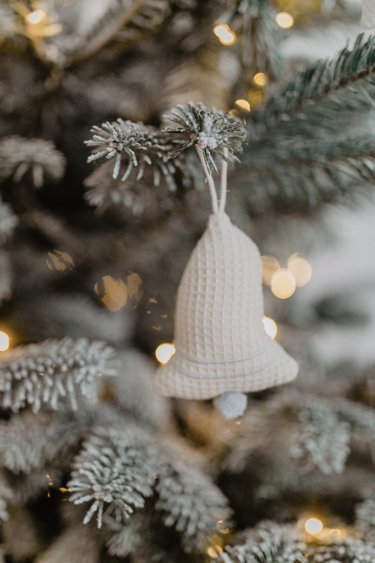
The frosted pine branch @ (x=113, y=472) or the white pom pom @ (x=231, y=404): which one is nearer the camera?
frosted pine branch

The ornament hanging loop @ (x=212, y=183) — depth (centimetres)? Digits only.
20.2

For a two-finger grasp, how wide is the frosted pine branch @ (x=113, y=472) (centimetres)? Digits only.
5.4

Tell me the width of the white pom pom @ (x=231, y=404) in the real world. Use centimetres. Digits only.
1.9

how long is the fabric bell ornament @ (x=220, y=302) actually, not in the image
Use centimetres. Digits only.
16.2

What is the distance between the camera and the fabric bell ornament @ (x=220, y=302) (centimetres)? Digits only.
20.7

